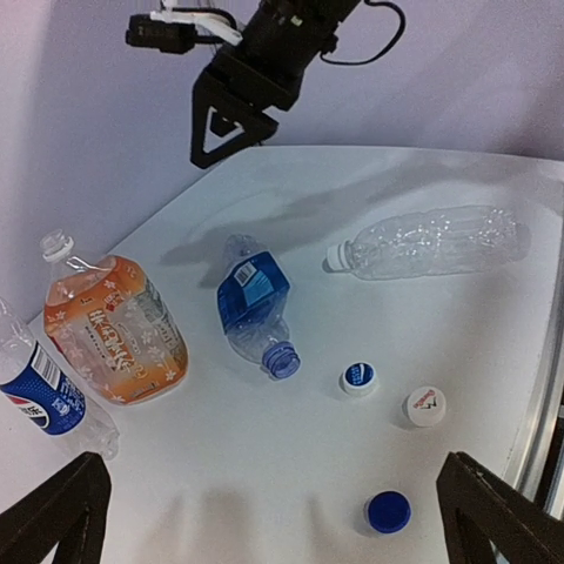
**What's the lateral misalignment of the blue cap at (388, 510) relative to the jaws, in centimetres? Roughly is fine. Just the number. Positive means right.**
8

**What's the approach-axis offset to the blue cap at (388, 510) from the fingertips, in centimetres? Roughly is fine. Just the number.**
9

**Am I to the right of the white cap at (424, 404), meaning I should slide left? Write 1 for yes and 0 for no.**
0

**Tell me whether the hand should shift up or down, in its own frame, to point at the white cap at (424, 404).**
down

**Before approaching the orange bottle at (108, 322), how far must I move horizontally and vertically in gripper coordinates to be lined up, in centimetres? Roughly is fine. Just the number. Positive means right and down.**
-15, 10

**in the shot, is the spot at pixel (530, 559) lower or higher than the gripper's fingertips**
lower

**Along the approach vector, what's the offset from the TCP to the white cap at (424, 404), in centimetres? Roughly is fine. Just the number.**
16

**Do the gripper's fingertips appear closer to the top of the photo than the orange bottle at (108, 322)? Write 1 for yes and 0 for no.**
0

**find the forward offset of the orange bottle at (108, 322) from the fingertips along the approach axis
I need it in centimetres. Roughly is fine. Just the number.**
23

